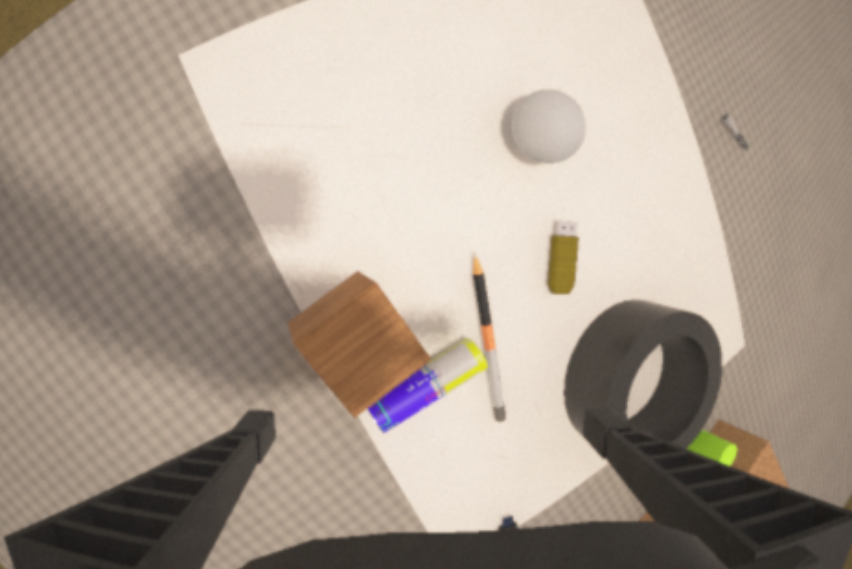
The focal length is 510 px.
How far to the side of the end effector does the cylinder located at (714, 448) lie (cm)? right 21.8 centimetres
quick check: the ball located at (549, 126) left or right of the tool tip right
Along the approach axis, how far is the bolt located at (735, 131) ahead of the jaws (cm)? 20.3 centimetres
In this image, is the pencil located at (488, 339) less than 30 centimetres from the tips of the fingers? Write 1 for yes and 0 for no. 1
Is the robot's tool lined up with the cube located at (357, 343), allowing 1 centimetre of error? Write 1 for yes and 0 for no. 0
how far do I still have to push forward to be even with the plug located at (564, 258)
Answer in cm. 15.6 centimetres
